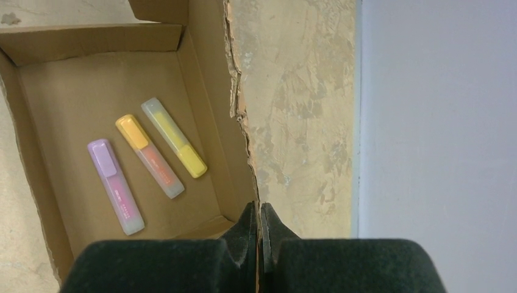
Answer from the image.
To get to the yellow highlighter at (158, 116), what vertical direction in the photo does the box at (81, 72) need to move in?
Down

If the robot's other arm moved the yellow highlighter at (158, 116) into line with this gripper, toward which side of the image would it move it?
Right

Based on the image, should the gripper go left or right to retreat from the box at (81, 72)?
Right

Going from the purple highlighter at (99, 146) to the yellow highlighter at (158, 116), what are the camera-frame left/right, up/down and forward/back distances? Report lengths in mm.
Right: 57 millimeters / up: 39 millimeters / forward: 30 millimeters

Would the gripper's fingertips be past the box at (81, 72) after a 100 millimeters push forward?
Nope

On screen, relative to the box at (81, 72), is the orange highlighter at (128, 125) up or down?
Down

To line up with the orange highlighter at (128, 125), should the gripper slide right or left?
Left

